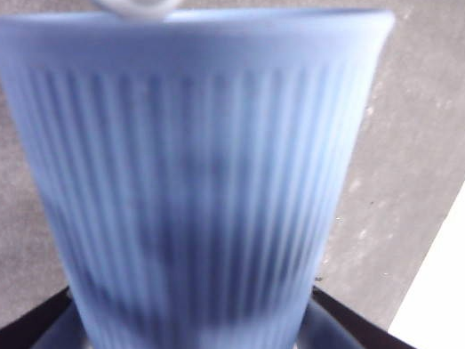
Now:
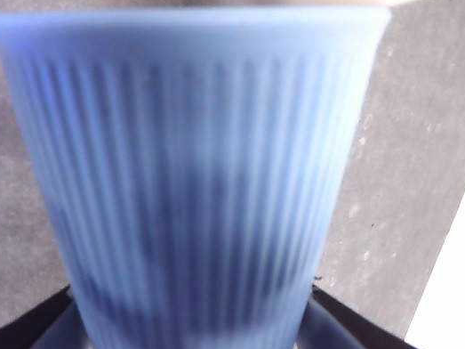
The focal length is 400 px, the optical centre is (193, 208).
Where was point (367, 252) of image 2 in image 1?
[364, 231]
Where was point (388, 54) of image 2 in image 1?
[405, 17]
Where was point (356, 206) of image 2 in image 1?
[357, 181]
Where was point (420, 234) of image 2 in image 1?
[419, 216]
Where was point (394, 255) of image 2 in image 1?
[390, 235]
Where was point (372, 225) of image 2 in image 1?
[371, 203]
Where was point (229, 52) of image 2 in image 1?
moved
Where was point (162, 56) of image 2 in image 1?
moved
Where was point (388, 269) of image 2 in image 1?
[384, 250]
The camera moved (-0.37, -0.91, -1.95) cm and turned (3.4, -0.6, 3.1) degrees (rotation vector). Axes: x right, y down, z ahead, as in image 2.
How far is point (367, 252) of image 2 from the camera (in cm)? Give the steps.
Same point in image 1: (364, 231)
Lens distortion: small
Corrected for the turn = (364, 231) rotated by (-3.4, 0.6, -3.1) degrees = (371, 246)
Disparity in y = 246 - 252 = -6 px, too small to triangulate
Estimated depth ≈ 46.1 cm
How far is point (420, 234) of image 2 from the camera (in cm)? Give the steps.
Same point in image 1: (419, 216)
Lens distortion: small
Corrected for the turn = (419, 216) rotated by (-3.4, 0.6, -3.1) degrees = (426, 227)
Disparity in y = 227 - 234 = -7 px, too small to triangulate
Estimated depth ≈ 56.3 cm
